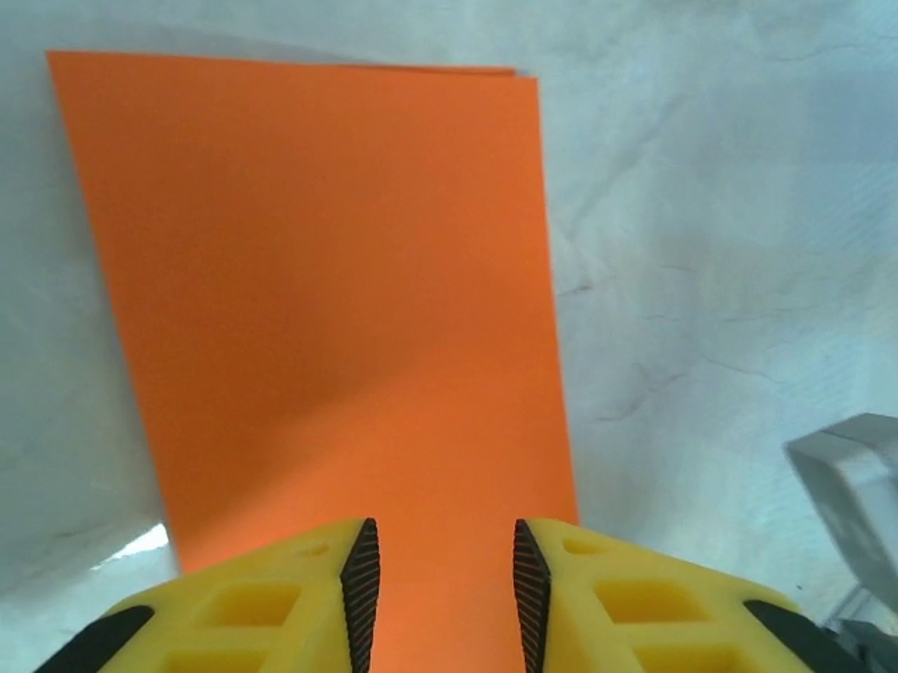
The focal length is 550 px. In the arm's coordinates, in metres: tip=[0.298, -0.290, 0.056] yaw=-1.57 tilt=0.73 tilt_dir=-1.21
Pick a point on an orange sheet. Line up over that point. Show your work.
Orange sheet: at (319, 234)
Spot straight below the gripper: (340, 475)
Offset right in the picture ≈ -0.002 m
Offset up in the picture ≈ 0.051 m
Picture right, in the arm's axes = (cos(yaw), sin(yaw)) = (cos(-1.57), sin(-1.57)) = (0.001, -1.000)
Picture up, in the arm's axes = (-sin(yaw), cos(yaw)) = (1.000, 0.001)
Move = offset right × picture right + offset up × picture up = -0.002 × (0.001, -1.000) + 0.051 × (1.000, 0.001) = (0.051, 0.002) m
New position = tip + move = (0.298, -0.290) + (0.051, 0.002) = (0.349, -0.288) m
Length of the move = √(0.051² + 0.002²) = 0.051 m
Lined up already (within 0.02 m)? 0.051 ≥ 0.02, so no
